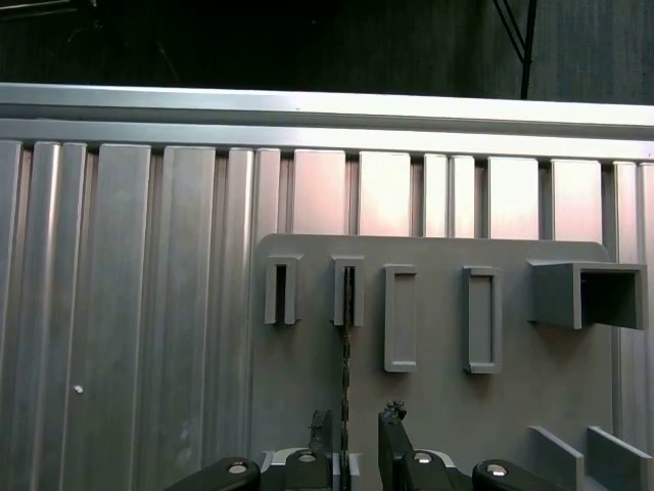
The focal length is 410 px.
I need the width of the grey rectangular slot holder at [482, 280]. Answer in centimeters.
A grasp on the grey rectangular slot holder at [482, 280] requires a jaw opening of about 2.1 cm.
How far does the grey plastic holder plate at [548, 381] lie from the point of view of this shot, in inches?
The camera sees the grey plastic holder plate at [548, 381] at a depth of 9.2 in.
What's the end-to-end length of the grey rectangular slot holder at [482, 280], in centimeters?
A ruler laid along the grey rectangular slot holder at [482, 280] would read about 5.9 cm.
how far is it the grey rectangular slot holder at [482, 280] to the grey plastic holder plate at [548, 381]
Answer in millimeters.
Between the grey rectangular slot holder at [482, 280] and the grey plastic holder plate at [548, 381], the distance is 72 mm.
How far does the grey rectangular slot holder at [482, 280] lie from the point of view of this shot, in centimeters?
The distance from the camera to the grey rectangular slot holder at [482, 280] is 22.6 cm.
